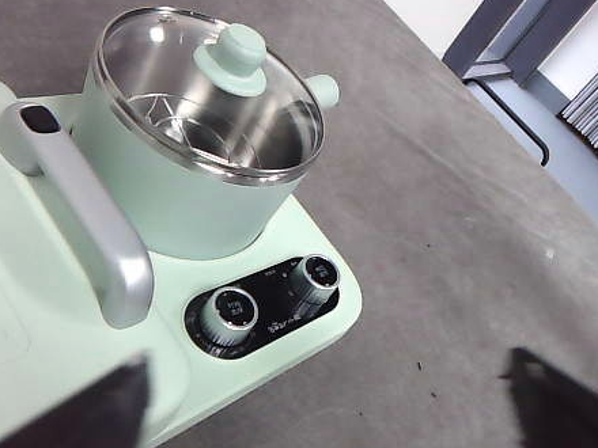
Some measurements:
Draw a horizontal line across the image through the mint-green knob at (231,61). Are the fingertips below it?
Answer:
Yes.
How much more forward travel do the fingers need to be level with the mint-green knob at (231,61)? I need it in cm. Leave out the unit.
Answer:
28.5
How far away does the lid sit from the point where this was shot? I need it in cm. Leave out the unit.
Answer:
41.3
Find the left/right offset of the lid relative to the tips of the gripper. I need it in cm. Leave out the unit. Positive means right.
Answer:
-9.2
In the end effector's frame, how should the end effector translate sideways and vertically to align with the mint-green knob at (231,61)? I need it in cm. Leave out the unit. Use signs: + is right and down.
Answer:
(-6.2, -3.0)
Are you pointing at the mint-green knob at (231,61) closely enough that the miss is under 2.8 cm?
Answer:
No.
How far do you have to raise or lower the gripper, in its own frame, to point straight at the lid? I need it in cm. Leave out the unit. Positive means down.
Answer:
-1.4
